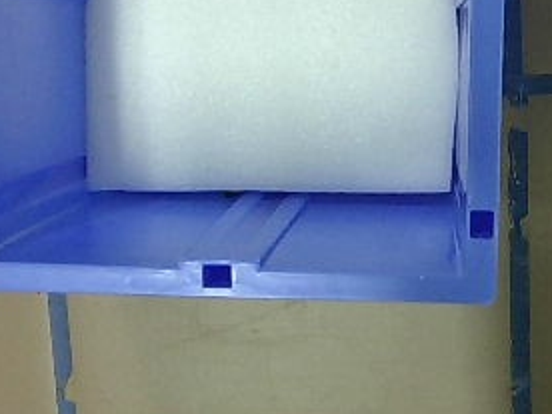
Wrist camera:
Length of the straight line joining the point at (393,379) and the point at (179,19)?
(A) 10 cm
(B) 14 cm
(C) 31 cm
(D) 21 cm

D

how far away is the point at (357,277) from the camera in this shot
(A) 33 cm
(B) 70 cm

A

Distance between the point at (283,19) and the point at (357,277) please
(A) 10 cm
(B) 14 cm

B

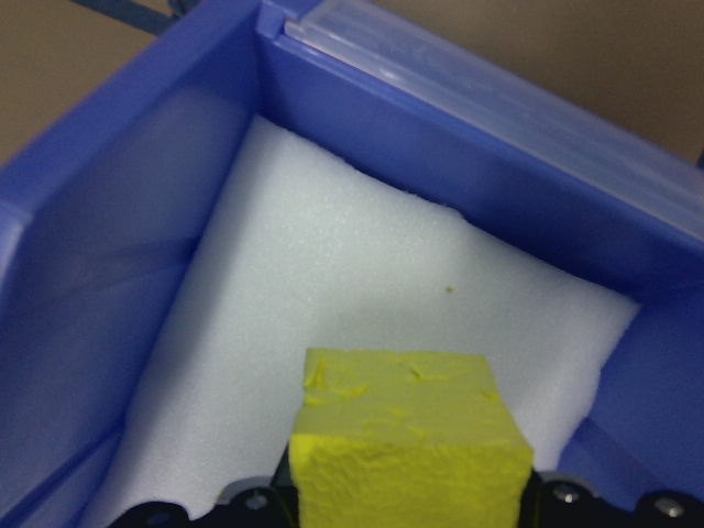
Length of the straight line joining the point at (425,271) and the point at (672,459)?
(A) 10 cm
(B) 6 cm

A

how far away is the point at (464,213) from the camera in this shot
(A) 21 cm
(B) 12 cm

A

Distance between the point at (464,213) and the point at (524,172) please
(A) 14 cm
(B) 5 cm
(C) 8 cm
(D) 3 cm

B

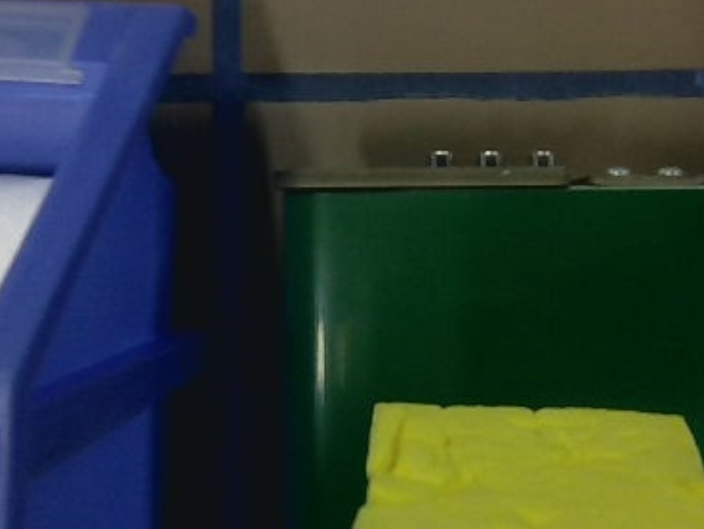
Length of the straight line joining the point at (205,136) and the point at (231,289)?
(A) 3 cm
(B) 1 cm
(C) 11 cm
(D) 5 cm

D

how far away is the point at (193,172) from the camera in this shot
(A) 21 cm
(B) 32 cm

B

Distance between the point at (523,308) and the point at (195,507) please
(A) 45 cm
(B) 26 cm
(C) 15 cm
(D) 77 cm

C

